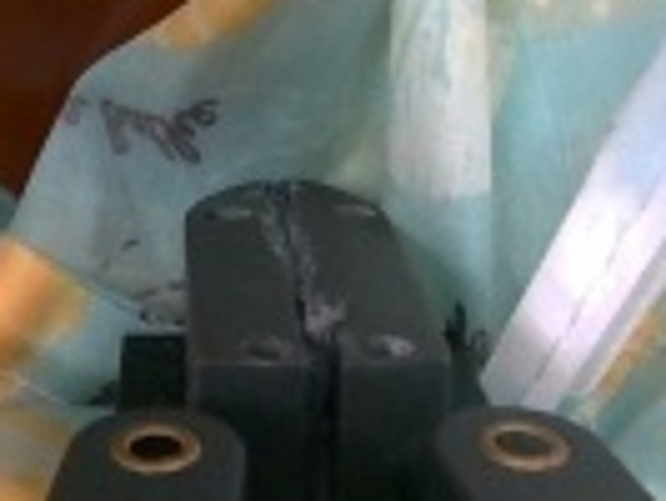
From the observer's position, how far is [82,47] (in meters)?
0.10

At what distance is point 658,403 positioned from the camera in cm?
9.7

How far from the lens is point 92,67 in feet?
0.33

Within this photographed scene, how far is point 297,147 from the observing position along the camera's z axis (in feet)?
0.31

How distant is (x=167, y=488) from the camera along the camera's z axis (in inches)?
2.59

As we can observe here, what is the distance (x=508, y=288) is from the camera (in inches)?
3.67

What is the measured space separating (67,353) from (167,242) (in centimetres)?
1.3

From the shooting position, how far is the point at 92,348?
9.4 cm

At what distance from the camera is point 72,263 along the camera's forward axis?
0.300ft

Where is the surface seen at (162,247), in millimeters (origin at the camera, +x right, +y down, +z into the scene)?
(-15, 0, 94)

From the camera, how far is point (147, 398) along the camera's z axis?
3.45 inches

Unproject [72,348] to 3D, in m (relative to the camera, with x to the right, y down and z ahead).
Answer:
(-0.023, 0.009, 0.093)

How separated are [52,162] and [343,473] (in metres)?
0.04

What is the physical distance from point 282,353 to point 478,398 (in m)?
0.02

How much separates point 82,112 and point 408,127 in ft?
0.10

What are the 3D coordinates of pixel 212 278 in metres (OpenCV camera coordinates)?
(-0.010, 0.002, 0.085)
